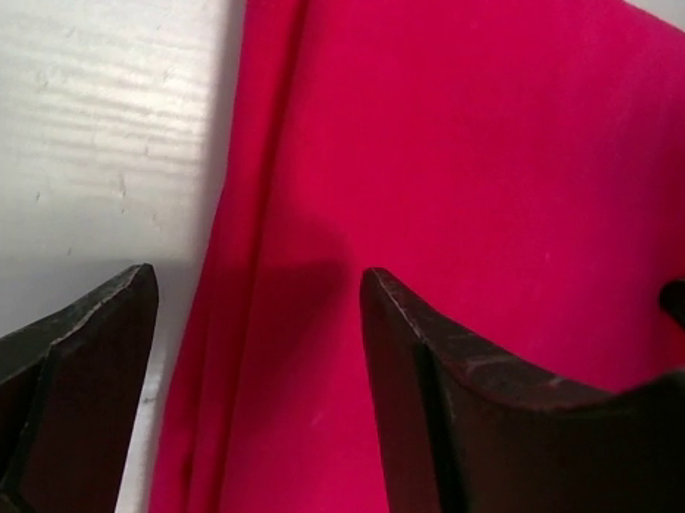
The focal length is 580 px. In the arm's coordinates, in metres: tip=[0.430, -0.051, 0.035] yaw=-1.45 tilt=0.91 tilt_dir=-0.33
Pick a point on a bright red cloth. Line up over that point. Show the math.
Bright red cloth: at (460, 119)
Going straight down, the gripper lands at: (254, 279)
Offset right in the image ≈ 0.068 m
Offset up in the image ≈ 0.042 m
Image right, in the arm's axes = (cos(yaw), sin(yaw)) = (cos(-1.45), sin(-1.45)) = (0.121, -0.993)
Image up, in the arm's axes = (-sin(yaw), cos(yaw)) = (0.993, 0.121)
Move = offset right × image right + offset up × image up = 0.068 × (0.121, -0.993) + 0.042 × (0.993, 0.121) = (0.050, -0.062) m
New position = tip + move = (0.430, -0.051) + (0.050, -0.062) = (0.480, -0.113) m
Length of the move = √(0.050² + (-0.062)²) = 0.080 m
Lined up to begin with (within 0.02 m)? 0.080 ≥ 0.02, so no
